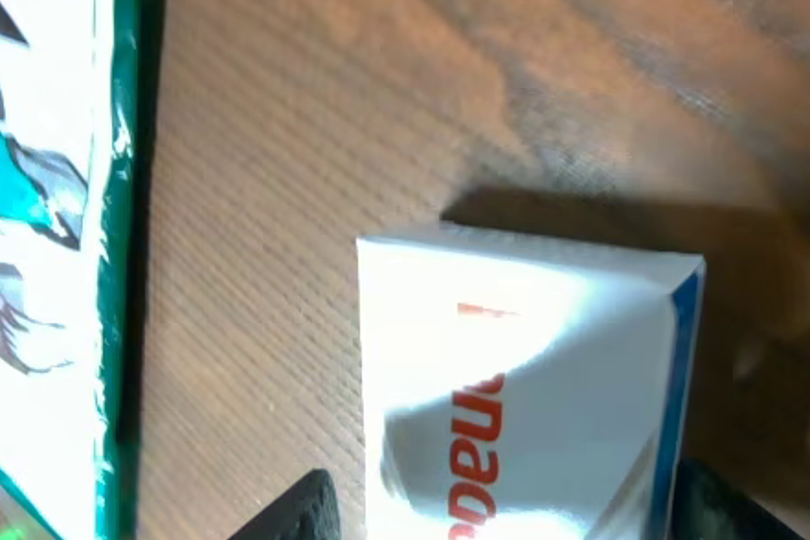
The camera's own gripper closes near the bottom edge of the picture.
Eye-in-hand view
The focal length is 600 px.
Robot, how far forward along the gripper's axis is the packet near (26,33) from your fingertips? 7.9 centimeters
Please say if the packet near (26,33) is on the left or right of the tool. left
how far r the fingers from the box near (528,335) 3.3 centimeters
